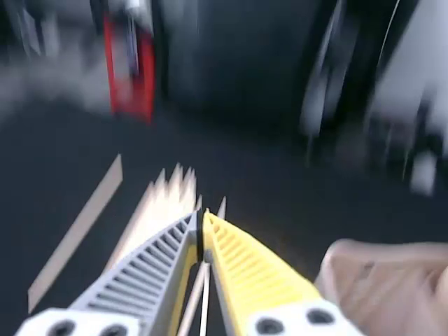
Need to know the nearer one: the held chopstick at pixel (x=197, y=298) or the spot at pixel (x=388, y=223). The held chopstick at pixel (x=197, y=298).
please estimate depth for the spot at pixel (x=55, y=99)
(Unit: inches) 21.7 inches.
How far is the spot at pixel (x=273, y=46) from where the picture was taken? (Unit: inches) 27.1 inches.
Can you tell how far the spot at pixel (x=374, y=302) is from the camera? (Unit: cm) 24.6 centimetres.
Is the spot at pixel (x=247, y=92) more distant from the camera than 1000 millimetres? No.
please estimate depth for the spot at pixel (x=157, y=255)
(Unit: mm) 100 millimetres.
